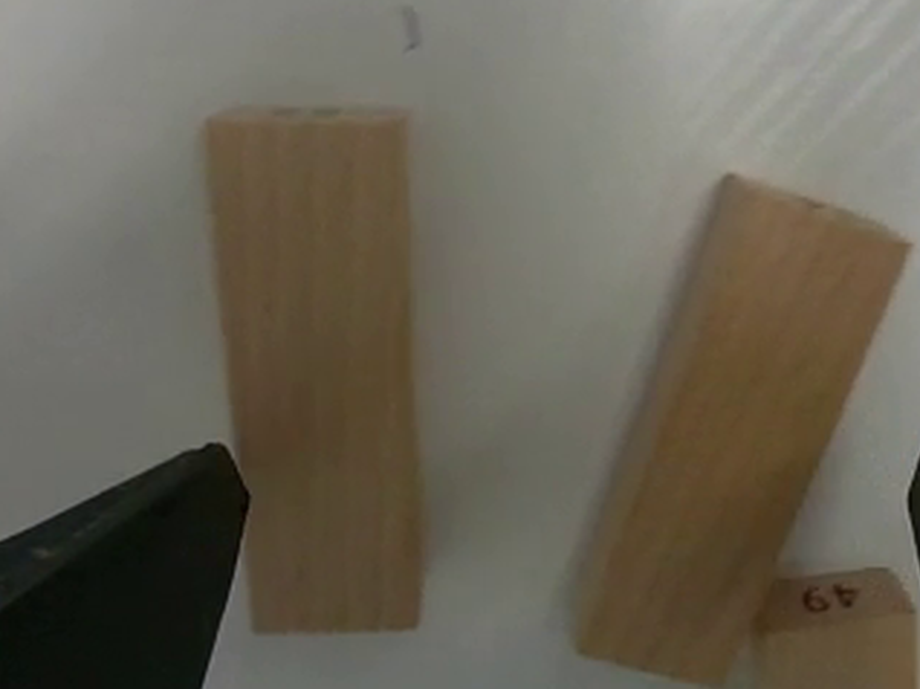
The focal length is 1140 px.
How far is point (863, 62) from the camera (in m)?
0.157
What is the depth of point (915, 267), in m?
0.168
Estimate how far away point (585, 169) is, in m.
0.159
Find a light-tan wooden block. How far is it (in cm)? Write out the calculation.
Location: (311, 198)
Endpoints: (229, 373), (411, 367)
Span in pixels = sqrt((411 - 229)**2 + (373 - 367)**2) = 182 px
True span ~ 2.4 cm
Distance from the camera = focal length * true span / span in pixels = 1140 * 2.4 / 182 = 15.0 cm
